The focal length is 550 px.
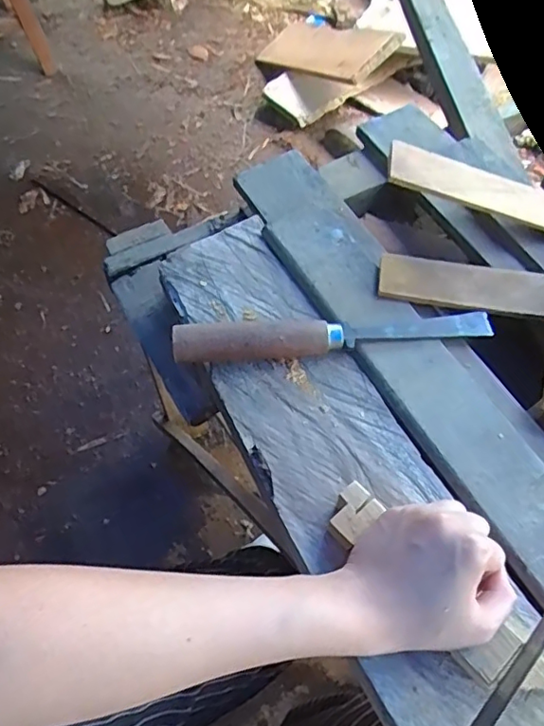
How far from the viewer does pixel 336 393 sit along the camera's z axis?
0.452 m

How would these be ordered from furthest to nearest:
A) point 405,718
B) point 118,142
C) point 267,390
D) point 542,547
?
point 118,142, point 267,390, point 542,547, point 405,718

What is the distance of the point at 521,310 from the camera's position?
0.477 meters

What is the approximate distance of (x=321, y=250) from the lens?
1.681ft

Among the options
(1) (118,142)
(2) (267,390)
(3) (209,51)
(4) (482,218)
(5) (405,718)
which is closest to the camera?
(5) (405,718)

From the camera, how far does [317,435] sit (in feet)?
1.428

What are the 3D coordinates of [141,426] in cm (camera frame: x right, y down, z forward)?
(-27.0, 13.1, 114.1)

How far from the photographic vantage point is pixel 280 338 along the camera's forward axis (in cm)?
44.2

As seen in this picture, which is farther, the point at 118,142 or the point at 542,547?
the point at 118,142

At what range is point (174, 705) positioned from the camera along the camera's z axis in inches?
17.14

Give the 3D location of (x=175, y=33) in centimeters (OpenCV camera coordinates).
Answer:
(-33.9, -116.2, 194.1)

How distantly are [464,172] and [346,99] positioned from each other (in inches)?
47.38

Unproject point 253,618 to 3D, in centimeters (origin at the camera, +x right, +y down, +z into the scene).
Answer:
(-1.0, 13.3, 28.7)

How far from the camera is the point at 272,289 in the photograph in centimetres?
50.1

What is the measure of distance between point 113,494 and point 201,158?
37.99 inches

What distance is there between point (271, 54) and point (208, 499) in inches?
55.28

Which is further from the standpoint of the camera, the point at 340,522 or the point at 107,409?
the point at 107,409

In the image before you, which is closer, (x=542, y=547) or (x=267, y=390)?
(x=542, y=547)

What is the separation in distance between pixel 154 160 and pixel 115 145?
0.409ft

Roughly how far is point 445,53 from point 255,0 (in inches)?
61.64

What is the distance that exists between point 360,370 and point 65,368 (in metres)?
0.906

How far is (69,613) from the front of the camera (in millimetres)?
249

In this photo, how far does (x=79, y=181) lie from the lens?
4.976ft
